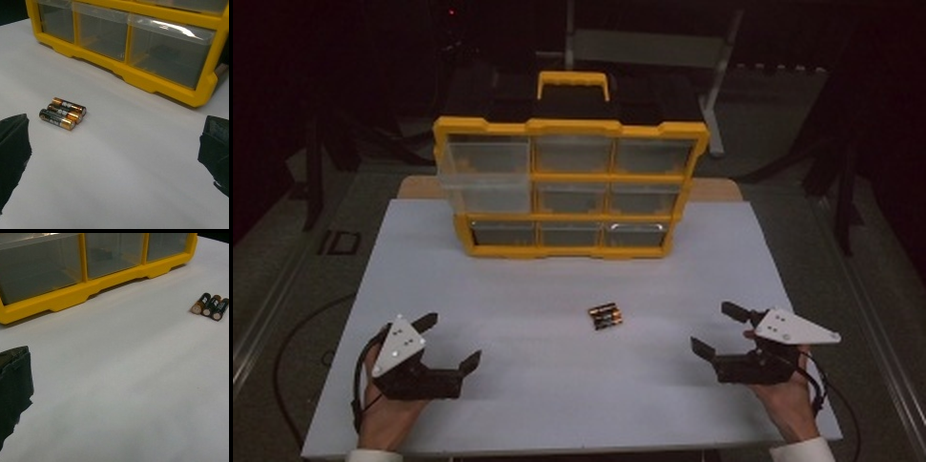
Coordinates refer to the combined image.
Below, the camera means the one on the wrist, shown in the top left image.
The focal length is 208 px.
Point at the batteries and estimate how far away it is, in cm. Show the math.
Pixel: (62, 114)
Edges: (46, 107), (81, 120)
Apparent size = √((81 - 46)² + (120 - 107)²) = 37 px
Real size ≈ 5.2 cm
Distance = focal length × real size / apparent size = 208 × 5.2 / 37 = 29.2 cm
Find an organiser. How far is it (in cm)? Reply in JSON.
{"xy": [159, 79], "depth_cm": 31.0}
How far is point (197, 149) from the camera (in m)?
0.24
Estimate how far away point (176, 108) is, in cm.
29.6
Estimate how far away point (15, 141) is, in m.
0.08
